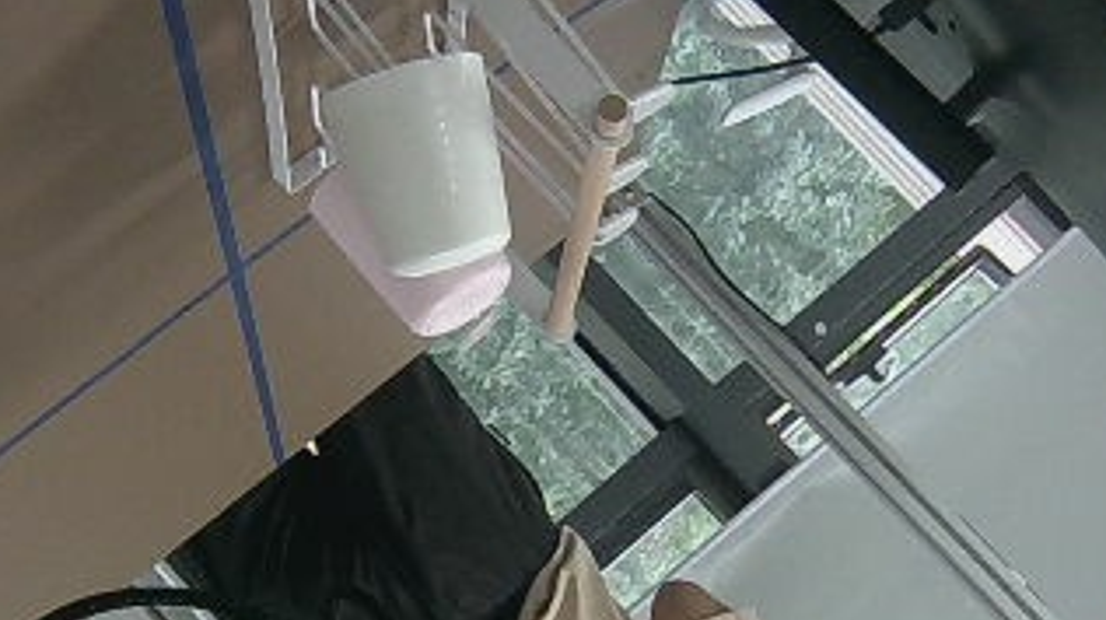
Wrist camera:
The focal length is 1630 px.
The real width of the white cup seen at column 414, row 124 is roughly 6.7 centimetres.
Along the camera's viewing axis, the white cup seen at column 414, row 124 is 69.0 centimetres out.
